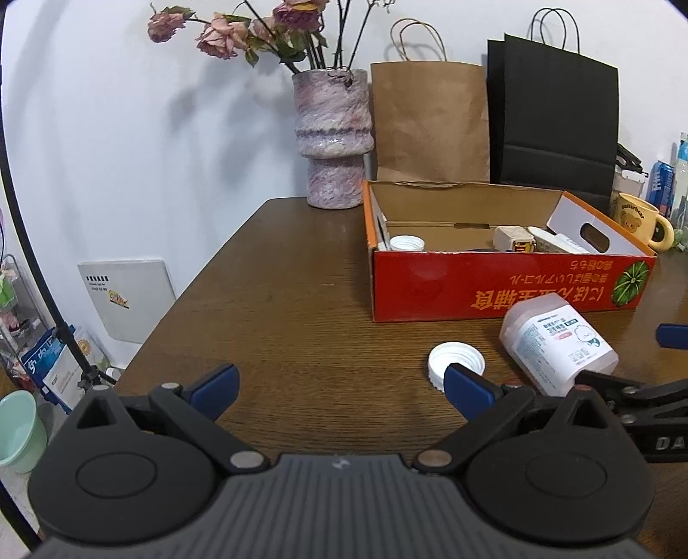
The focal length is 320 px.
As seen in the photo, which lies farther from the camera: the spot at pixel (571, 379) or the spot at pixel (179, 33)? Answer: the spot at pixel (179, 33)
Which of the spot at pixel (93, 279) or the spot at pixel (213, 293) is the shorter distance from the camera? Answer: the spot at pixel (213, 293)
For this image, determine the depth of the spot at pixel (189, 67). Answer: approximately 51.4 centimetres
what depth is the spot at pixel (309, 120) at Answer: approximately 45.9 centimetres
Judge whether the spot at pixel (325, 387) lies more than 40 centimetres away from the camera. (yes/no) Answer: no
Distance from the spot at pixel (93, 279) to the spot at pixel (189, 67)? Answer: approximately 75.9 centimetres
